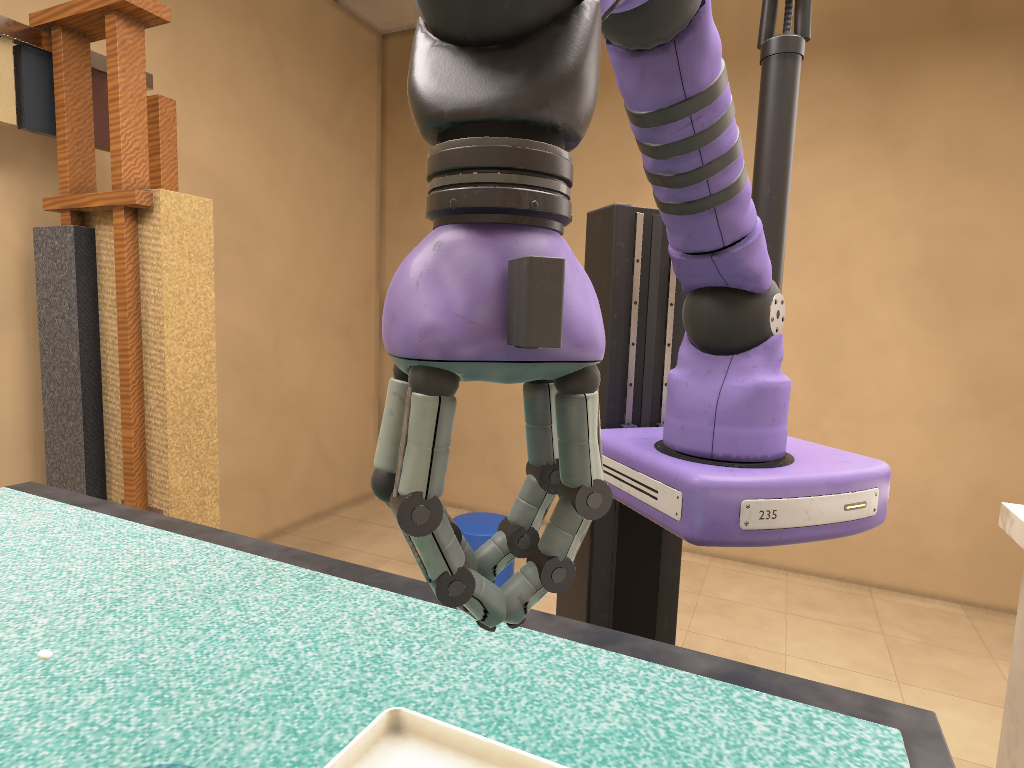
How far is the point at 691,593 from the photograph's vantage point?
2518 millimetres

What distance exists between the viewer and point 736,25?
8.748 feet

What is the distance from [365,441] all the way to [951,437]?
114.73 inches

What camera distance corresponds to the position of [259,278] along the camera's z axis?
2.790 m

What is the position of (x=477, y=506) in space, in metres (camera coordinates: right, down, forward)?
(-0.198, 0.704, 3.451)

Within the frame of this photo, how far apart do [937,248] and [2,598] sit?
298.2cm

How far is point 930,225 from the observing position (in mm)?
2434

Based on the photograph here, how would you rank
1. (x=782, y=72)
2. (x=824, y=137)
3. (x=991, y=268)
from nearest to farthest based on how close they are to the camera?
(x=782, y=72) < (x=991, y=268) < (x=824, y=137)

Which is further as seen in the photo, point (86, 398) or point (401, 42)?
point (401, 42)

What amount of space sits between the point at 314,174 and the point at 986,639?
3515 millimetres

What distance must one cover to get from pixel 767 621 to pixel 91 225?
8.832ft

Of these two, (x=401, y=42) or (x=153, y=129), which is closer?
(x=153, y=129)

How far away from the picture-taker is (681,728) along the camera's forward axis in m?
0.410

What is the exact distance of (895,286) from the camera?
250.3 centimetres

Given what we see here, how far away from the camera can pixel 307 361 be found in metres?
3.111

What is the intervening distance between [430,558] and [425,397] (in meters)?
0.063

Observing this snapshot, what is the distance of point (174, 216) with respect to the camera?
172.2 cm

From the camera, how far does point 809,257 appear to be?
8.620 feet

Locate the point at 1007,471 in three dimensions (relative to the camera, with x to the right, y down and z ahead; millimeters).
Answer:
(1980, 350, 2400)

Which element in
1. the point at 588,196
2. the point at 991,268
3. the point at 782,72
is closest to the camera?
the point at 782,72

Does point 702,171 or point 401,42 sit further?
point 401,42

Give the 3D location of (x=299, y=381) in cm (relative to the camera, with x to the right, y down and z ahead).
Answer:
(-108.7, -1.3, 307.1)

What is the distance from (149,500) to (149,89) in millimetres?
1376
